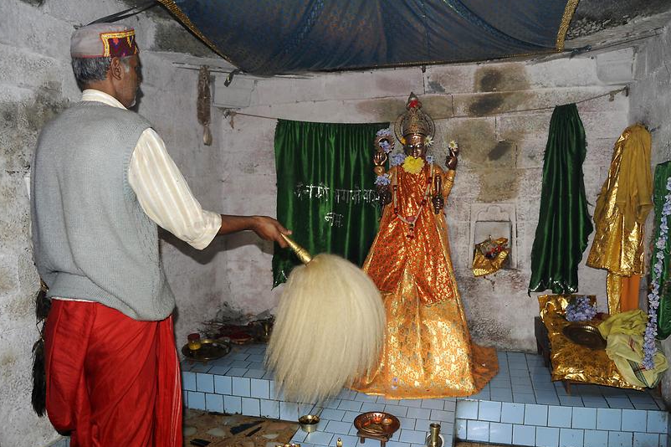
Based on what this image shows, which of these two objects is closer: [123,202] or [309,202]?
[123,202]

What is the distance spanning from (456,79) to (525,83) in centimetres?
73

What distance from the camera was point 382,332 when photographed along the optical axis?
341 cm

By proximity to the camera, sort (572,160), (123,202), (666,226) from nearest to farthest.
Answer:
(123,202) → (666,226) → (572,160)

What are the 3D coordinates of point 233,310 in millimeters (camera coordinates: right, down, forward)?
(-1315, 1120, 6145)

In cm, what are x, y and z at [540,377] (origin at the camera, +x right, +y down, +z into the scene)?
(198, 148, 469)

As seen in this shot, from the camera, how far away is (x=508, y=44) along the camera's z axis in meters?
4.00

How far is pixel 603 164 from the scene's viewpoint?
517 cm

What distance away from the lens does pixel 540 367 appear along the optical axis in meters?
4.94

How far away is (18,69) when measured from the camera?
314 cm

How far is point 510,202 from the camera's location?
542 centimetres

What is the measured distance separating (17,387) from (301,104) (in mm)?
4071

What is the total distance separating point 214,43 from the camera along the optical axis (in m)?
4.02

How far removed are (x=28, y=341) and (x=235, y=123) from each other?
3.58 metres

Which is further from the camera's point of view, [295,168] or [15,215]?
[295,168]

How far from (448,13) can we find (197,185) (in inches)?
132

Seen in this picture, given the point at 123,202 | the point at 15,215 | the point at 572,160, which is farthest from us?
the point at 572,160

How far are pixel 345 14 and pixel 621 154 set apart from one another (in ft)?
9.92

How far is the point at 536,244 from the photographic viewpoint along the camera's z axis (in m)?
5.29

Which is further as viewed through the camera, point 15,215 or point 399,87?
point 399,87

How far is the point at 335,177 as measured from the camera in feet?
18.7

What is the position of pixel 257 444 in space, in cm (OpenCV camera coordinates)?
(-67, 190, 411)

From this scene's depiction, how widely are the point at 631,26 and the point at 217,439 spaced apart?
4.95 meters
